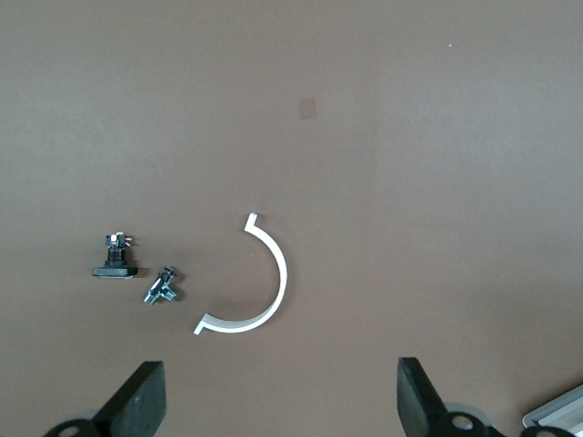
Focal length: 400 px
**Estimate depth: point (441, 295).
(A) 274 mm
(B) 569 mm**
B

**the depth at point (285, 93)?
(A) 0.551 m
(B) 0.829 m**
A

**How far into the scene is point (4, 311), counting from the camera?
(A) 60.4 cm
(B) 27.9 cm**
A

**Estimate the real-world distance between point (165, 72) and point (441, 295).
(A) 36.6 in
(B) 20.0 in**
B

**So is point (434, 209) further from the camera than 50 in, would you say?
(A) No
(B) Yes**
A

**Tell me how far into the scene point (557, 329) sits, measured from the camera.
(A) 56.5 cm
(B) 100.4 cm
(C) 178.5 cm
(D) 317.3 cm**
A

